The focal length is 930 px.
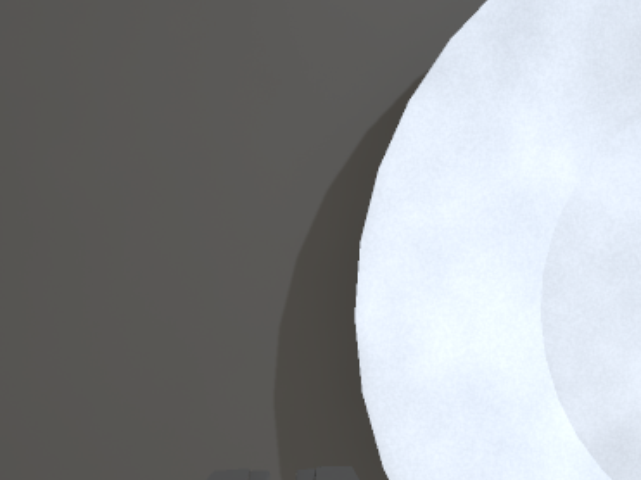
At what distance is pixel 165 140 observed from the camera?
261 mm

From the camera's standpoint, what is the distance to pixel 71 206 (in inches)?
10.40

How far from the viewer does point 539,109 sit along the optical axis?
232mm

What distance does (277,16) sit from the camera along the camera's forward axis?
259 millimetres

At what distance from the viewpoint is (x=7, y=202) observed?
268 millimetres

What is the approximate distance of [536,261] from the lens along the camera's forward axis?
23.4 centimetres

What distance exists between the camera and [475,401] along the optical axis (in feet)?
0.74

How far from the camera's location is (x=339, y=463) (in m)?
0.24

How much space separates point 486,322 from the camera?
23.0 centimetres
